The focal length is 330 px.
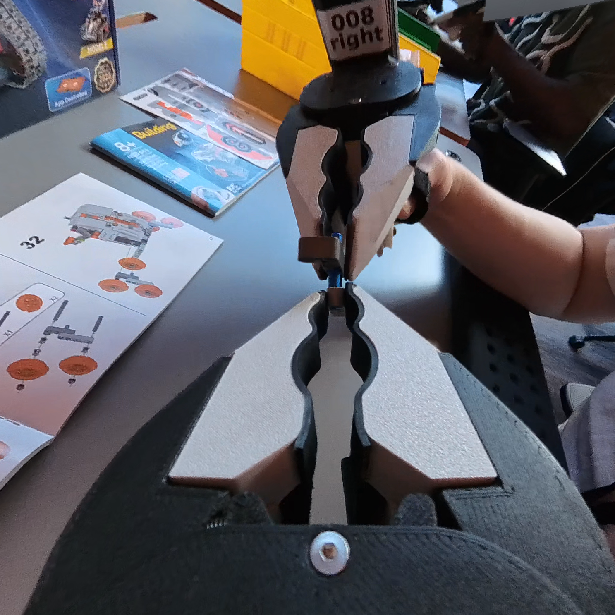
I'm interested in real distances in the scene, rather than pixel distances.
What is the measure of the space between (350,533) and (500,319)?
1.104ft

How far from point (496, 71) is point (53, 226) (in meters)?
1.049

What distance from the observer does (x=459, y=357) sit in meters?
0.293

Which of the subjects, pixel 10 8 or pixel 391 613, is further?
pixel 10 8

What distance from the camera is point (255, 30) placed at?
0.486 meters

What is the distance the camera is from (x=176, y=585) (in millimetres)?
47

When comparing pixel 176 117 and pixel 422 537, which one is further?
pixel 176 117

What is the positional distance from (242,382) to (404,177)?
121 millimetres

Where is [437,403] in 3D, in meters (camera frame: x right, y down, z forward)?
(0.031, 0.023, 0.076)

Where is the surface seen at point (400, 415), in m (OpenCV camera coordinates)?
(0.022, 0.025, 0.074)

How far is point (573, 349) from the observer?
1.546 meters

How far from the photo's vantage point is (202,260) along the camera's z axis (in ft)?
0.927

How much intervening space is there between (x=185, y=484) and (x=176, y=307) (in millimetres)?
199

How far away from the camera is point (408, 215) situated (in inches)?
9.60

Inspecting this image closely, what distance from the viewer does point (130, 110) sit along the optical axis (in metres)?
0.376

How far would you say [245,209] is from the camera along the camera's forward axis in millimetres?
339

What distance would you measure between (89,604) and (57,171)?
0.335 m

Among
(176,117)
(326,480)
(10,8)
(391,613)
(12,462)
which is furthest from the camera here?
(176,117)

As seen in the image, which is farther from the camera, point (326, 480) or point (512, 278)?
point (512, 278)

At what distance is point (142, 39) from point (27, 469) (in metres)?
0.535

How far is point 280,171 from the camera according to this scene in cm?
40.0

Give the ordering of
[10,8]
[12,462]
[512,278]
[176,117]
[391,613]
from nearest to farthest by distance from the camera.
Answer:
[391,613], [12,462], [10,8], [512,278], [176,117]

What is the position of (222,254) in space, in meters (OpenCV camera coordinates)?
(-0.070, -0.044, 0.293)
